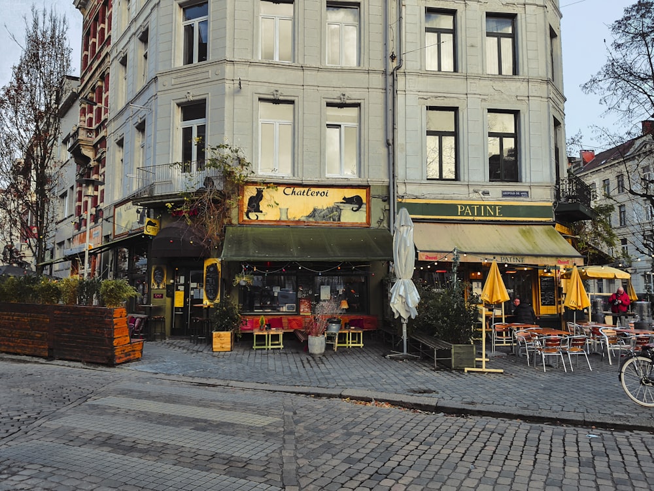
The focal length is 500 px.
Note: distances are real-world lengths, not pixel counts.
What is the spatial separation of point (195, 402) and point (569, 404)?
5.39 m

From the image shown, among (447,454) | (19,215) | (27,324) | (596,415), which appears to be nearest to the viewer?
(447,454)

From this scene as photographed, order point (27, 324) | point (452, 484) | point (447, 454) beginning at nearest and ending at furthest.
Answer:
point (452, 484)
point (447, 454)
point (27, 324)

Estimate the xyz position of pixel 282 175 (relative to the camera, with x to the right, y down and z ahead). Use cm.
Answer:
(-139, -217, 1550)

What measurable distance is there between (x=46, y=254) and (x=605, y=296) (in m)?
35.4

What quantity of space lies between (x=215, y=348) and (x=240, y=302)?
7.90ft

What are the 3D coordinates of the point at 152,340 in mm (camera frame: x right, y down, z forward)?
(-5220, 2830, 14930)

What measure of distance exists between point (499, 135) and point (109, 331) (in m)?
13.1

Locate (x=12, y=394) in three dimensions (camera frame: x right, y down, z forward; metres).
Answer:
(-4.74, 2.24, 7.51)

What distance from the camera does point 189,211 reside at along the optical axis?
14789 millimetres

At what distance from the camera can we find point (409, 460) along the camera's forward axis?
16.0 ft

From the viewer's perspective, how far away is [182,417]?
6355 mm

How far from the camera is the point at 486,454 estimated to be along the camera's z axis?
201 inches

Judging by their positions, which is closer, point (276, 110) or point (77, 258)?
point (276, 110)

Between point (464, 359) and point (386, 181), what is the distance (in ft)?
23.7

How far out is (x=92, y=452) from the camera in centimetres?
490

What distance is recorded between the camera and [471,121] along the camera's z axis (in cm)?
1617

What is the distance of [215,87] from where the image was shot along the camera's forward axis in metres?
15.5

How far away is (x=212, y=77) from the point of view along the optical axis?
15523 mm

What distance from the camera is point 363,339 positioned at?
48.4 ft

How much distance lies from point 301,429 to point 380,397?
2.13 metres

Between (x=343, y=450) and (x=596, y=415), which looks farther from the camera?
(x=596, y=415)

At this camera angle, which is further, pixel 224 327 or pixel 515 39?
pixel 515 39
